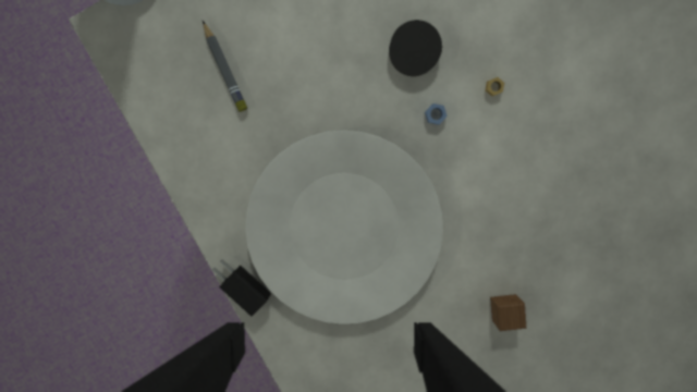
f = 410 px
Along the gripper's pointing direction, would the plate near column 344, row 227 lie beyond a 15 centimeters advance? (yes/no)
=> yes
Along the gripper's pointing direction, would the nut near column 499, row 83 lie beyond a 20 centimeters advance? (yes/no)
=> yes
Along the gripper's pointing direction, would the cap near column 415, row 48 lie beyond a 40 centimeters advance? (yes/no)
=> no
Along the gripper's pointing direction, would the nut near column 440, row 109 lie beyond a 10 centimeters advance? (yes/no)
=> yes
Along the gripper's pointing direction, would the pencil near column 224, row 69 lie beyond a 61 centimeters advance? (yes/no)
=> no
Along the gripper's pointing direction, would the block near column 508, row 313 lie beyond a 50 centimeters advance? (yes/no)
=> no
